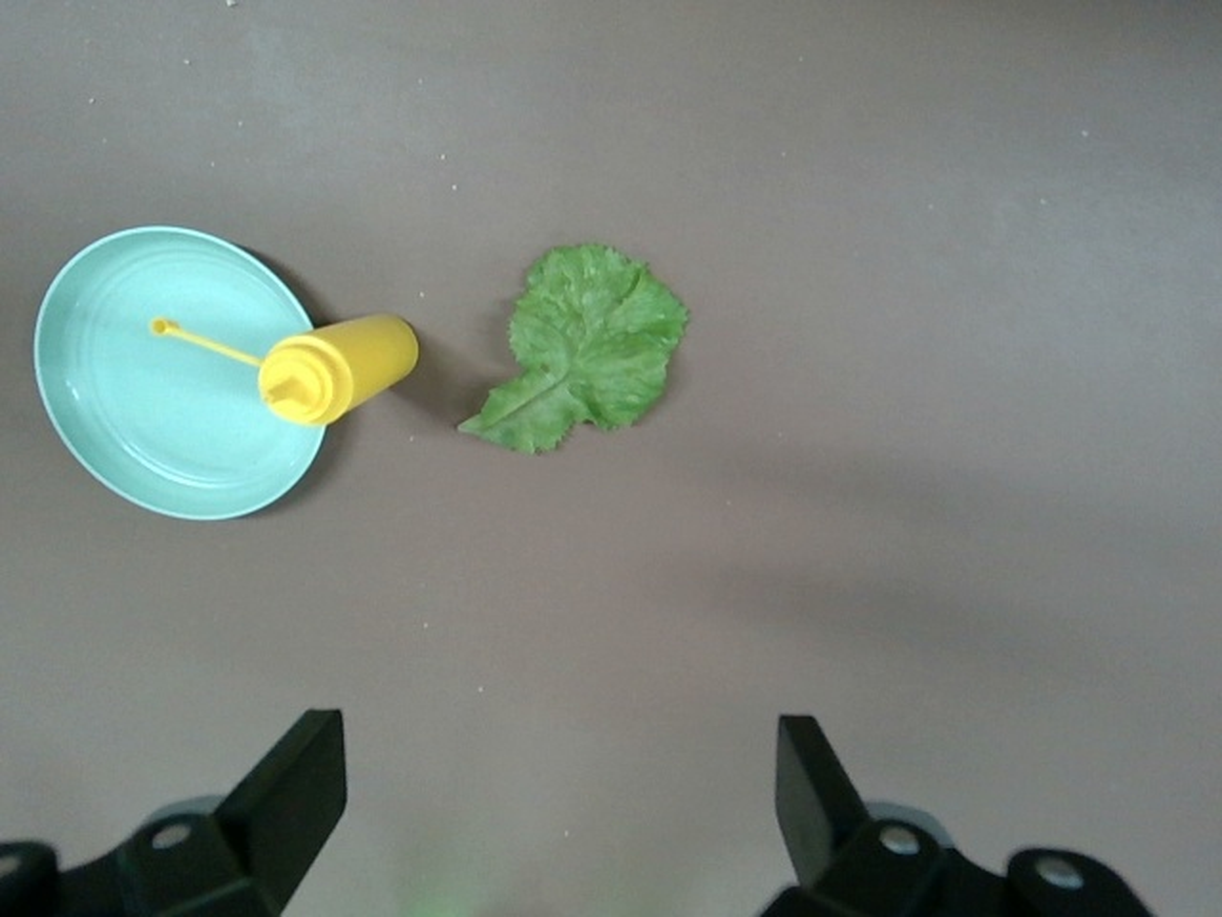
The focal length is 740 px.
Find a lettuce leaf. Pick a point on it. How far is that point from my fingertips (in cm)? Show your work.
Where the fingertips would meet: pixel (567, 731), depth: about 16.4 cm
Lettuce leaf: pixel (596, 325), depth: about 49.6 cm
Forward = object depth - fingertip depth = 49.6 - 16.4 = 33.2 cm
Right of the fingertips: about -0.2 cm
Down from the fingertips: about -15.1 cm
Distance = sqrt(forward^2 + right^2 + down^2) = sqrt(33.2^2 + (-0.2)^2 + (-15.1)^2) = 36.5 cm
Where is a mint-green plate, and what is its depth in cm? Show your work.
Position in the image: (167, 421)
Edge pixels: (160, 227), (191, 518)
Size in pixels = sqrt((191 - 160)^2 + (518 - 227)^2) = 293 px
Real size: about 19.7 cm
Distance from the camera = focal length * real size / size in pixels = 740 * 19.7 / 293 = 49.8 cm
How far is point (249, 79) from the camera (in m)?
0.466
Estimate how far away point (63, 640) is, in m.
0.577
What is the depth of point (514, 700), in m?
0.583
